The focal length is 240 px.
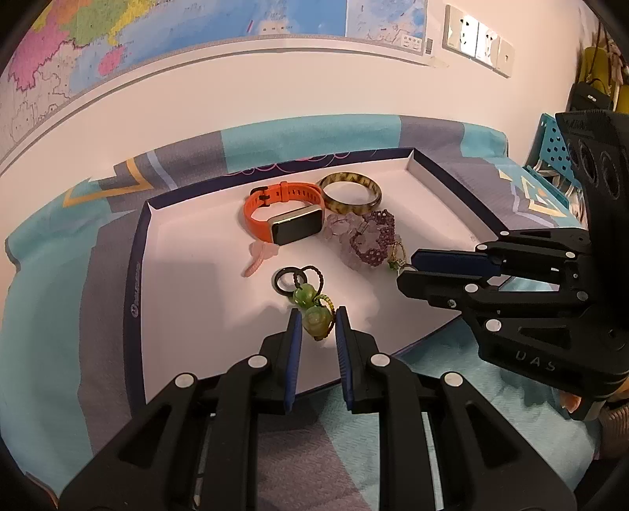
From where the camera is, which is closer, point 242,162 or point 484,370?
point 484,370

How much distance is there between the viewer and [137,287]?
129mm

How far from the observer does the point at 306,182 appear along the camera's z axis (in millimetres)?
230

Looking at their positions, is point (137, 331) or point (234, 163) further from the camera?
point (234, 163)

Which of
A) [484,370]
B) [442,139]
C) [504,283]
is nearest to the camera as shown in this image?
[484,370]

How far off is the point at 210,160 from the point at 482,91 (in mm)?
519

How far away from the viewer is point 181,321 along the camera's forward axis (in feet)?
0.452

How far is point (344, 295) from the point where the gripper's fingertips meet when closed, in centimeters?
3.5

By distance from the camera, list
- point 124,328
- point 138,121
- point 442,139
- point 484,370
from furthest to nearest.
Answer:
point 442,139 → point 138,121 → point 484,370 → point 124,328

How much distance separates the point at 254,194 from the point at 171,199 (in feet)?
0.262

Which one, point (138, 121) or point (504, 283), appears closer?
point (504, 283)

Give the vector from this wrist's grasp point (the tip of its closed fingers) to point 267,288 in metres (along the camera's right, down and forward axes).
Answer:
(-0.033, -0.011, 0.029)

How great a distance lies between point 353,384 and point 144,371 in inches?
4.51

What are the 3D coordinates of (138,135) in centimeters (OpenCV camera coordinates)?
(-21.0, -13.9, 20.2)

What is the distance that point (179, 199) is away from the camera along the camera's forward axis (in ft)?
0.628

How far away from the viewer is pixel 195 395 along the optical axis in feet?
0.200

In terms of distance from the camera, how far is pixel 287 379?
0.242 ft

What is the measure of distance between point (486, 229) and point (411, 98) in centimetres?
24.6

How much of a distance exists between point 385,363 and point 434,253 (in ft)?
0.300

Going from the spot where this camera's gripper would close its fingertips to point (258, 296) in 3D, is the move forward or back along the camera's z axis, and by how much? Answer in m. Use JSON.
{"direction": "forward", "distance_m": 0.024}

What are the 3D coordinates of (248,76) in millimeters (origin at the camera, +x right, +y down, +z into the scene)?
(-77, -202, 212)

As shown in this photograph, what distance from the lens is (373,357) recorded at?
80 millimetres

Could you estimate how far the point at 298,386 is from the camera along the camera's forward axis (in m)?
0.118

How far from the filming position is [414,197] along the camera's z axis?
23.7 centimetres

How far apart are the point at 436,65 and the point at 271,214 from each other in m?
0.359

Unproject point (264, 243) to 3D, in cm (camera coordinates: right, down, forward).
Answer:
(-3.8, -0.7, 17.4)

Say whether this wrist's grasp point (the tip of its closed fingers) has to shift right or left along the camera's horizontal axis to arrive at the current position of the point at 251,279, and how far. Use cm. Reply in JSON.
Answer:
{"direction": "left", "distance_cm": 4.5}
